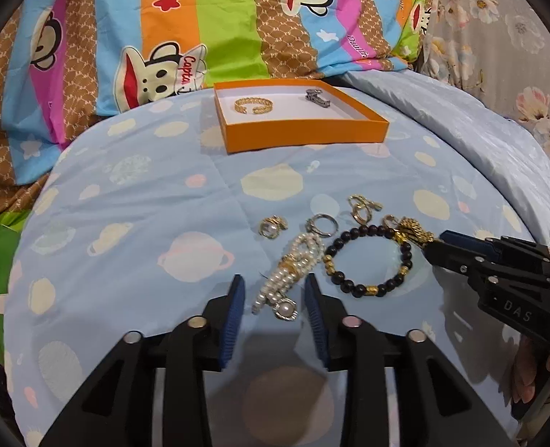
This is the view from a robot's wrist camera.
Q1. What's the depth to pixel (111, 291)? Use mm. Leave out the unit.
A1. 116

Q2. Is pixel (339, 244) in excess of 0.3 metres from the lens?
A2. no

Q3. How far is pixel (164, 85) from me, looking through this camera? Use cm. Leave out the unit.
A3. 36.1

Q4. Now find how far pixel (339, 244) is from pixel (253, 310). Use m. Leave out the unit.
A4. 0.073

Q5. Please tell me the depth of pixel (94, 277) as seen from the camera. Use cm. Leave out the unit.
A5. 12.0

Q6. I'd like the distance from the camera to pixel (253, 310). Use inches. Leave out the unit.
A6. 4.8

